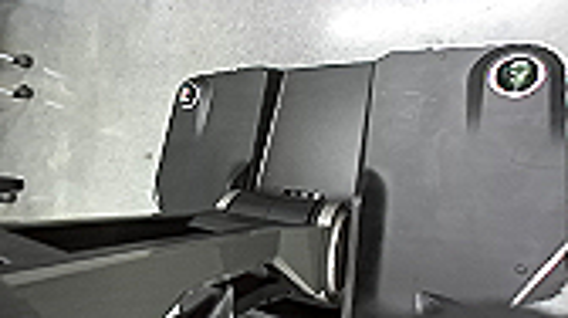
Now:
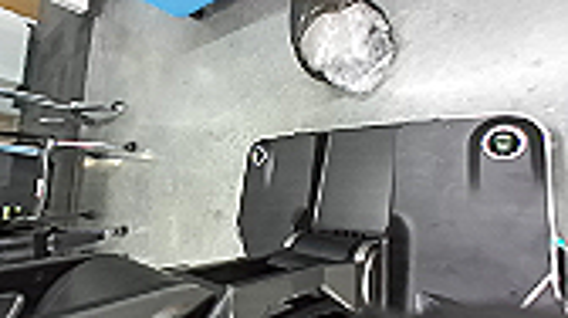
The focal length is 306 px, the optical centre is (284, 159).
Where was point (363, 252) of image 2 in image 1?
[328, 214]
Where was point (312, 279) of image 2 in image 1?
[256, 248]
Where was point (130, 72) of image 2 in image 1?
out of view
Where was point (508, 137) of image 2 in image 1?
[523, 67]
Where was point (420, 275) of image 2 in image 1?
[398, 247]
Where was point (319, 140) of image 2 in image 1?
[272, 77]
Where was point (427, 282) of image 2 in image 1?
[407, 256]
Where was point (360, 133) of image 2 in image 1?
[323, 72]
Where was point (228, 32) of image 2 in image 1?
out of view
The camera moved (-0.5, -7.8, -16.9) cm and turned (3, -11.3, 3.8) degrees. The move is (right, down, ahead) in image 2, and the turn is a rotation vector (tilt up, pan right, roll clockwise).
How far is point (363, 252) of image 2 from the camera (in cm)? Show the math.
Same point in image 1: (328, 214)
Lens distortion: small
Corrected for the turn = (328, 214) rotated by (-3, 11.3, -3.8) degrees = (398, 229)
Disparity in x = 398 - 363 = 35 px
Pixels from centre = 398 - 284 = 114 px
Depth = (focal length × move right - pixels from centre × move ahead) / disparity = (306 × (-0.5) - 114 × (-16.9)) / 35 = (-153 - (-1926.6)) / 35 = 1773.6 / 35 = 50.7 cm
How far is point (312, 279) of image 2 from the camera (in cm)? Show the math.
Same point in image 1: (256, 248)
Lens distortion: small
Corrected for the turn = (256, 248) rotated by (-3, 11.3, -3.8) degrees = (323, 266)
Disparity in y = 266 - 279 = -13 px
Pixels from centre = 266 - 159 = 107 px
Depth = (focal length × move down - pixels from centre × move ahead) / disparity = (306 × (-7.8) - 107 × (-16.9)) / (-13) = (-2386.8 - (-1808.3)) / (-13) = -578.5 / (-13) = 44.5 cm
